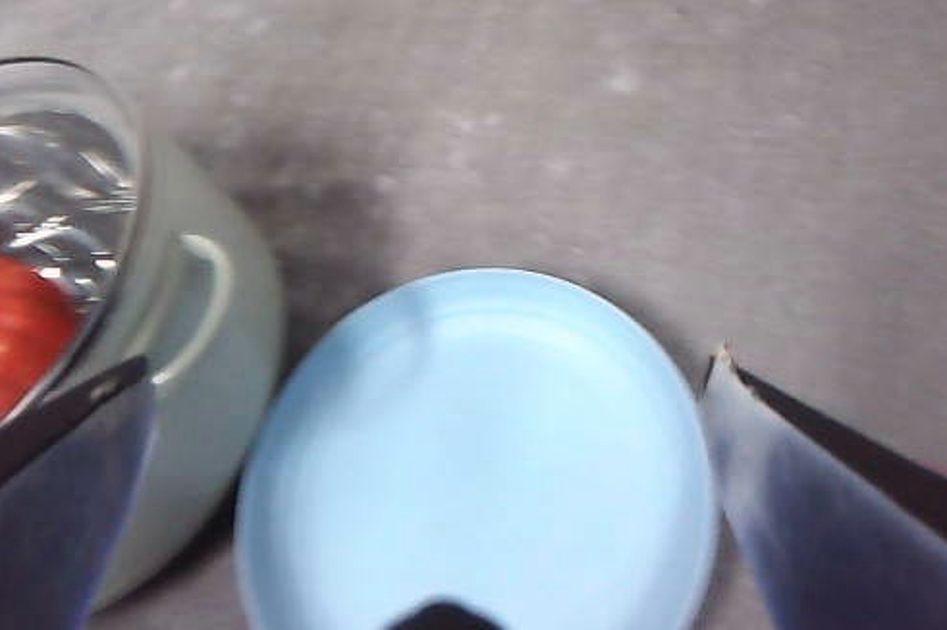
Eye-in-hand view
**Question:** Find: distance between gripper tips and the steamer @ (x=193, y=328). Answer in millimetres. Number only.
**Answer:** 232

**Question:** Is 700 millimetres more than the distance from the fingertips to the plate @ (x=479, y=472)?
**Answer:** Yes.

